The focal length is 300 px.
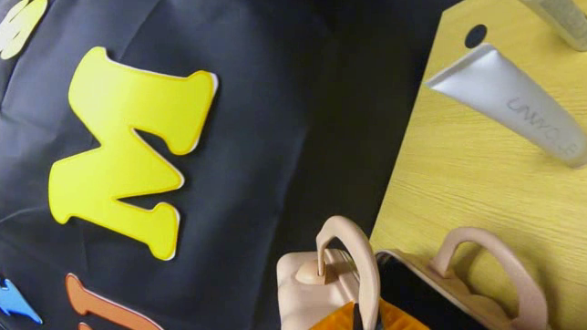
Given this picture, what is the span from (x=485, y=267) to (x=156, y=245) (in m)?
0.48

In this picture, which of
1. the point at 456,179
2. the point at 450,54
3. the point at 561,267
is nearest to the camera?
the point at 561,267

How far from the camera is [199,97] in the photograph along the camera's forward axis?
1.411 ft

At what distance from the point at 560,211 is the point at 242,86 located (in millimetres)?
451

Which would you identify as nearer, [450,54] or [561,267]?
[561,267]

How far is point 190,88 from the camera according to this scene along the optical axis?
1.403 feet

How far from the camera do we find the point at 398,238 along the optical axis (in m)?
0.41

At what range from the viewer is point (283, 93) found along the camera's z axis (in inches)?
17.32

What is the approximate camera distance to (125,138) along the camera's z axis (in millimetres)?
422

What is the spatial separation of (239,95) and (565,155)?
0.42 metres

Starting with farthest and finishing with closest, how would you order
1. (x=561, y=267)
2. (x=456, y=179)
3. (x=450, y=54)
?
(x=450, y=54) > (x=456, y=179) > (x=561, y=267)

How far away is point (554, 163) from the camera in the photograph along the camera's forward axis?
0.19 metres

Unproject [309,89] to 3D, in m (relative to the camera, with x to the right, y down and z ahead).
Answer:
(0.021, -0.134, 0.443)

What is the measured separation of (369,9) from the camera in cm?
44.2

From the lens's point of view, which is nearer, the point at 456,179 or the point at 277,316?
the point at 456,179

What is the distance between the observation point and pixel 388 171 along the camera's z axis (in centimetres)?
46.6

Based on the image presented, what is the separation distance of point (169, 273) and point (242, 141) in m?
0.28

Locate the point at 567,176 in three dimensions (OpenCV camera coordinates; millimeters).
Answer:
(245, 8, 174)

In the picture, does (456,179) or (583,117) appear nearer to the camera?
(583,117)

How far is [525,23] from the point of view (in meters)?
0.26

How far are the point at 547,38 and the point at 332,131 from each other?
14.00 inches

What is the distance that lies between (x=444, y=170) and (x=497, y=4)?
353 mm

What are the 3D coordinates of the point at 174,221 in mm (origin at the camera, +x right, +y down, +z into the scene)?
(-199, 97, 438)
